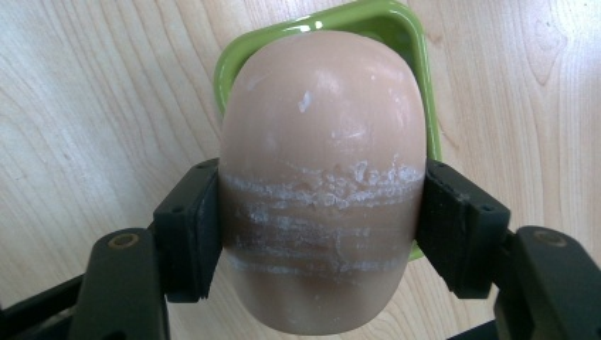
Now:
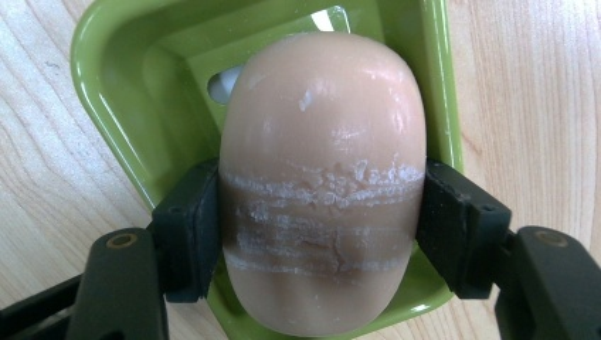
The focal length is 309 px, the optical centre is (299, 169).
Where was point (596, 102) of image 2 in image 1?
[533, 114]
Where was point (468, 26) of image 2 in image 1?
[445, 61]
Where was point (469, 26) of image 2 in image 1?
[446, 61]
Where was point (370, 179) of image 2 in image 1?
moved
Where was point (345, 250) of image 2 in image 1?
moved
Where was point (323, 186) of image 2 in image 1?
moved
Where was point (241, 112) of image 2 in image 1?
moved
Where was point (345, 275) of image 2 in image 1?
moved
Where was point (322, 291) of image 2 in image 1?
moved
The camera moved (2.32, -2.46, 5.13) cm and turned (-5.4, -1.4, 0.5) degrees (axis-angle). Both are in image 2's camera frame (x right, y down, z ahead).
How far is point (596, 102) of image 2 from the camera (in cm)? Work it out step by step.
Same point in image 1: (533, 114)
Lens distortion: small
Without the rotation = (533, 114) rotated by (5.4, 1.4, -0.5) degrees = (550, 80)
Shift in x = 550 - 596 = -46 px
Pixels from centre = 550 - 299 = 251 px
Depth = (focal length * move right - pixels from centre * move ahead) / shift = (309 * 2.32 - 251 * 5.13) / (-46) = (716.88 - 1287.63) / (-46) = -570.75 / (-46) = 12.4 cm
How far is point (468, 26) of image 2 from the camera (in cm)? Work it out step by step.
Same point in image 1: (445, 61)
Lens distortion: small
Without the rotation = (445, 61) rotated by (5.4, 1.4, -0.5) degrees = (459, 24)
Shift in x = 459 - 468 = -9 px, too small to triangulate
Estimated depth: about 11.2 cm
